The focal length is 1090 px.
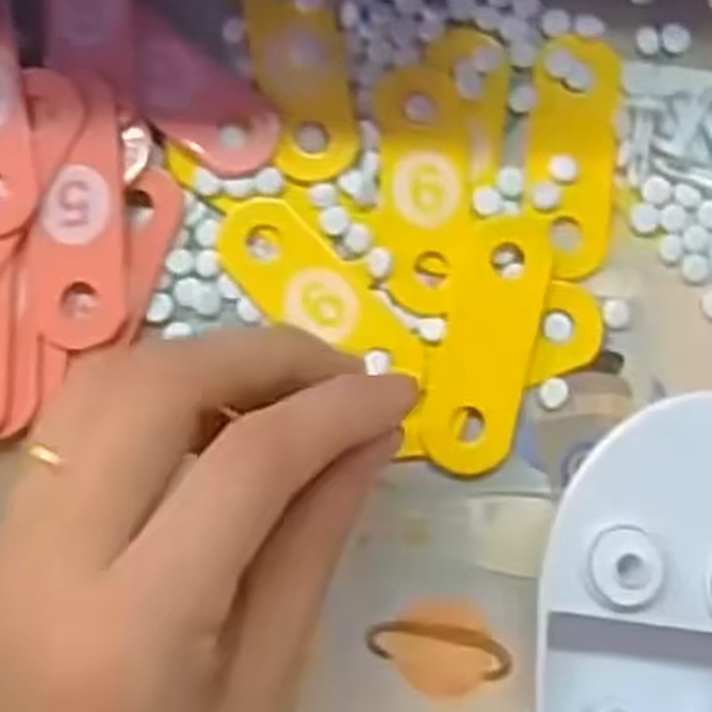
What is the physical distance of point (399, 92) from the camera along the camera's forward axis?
276mm

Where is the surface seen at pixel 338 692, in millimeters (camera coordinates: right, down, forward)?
(-4, 80, 283)

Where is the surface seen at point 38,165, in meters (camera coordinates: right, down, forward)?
(-0.078, -0.047, 0.271)

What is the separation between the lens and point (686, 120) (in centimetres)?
27.4

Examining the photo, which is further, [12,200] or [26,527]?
[12,200]

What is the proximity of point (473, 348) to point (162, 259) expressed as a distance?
81mm

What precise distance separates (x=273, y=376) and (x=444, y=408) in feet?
0.223

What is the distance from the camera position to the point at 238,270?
0.908ft

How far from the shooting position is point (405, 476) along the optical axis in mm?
279

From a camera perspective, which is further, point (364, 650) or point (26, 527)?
point (364, 650)

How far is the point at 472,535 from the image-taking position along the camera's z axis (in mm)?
280

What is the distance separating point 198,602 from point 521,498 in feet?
0.356

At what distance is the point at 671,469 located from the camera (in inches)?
9.88

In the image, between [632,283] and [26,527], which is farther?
[632,283]

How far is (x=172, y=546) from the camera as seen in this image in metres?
0.197

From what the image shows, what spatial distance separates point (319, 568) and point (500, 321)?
8.3 centimetres

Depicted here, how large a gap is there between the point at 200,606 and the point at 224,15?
6.14 inches

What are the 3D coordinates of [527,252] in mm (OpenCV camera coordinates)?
(44, -26, 275)

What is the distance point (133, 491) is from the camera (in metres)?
0.203

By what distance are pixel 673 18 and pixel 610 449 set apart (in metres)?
0.118

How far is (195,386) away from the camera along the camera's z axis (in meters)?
0.210
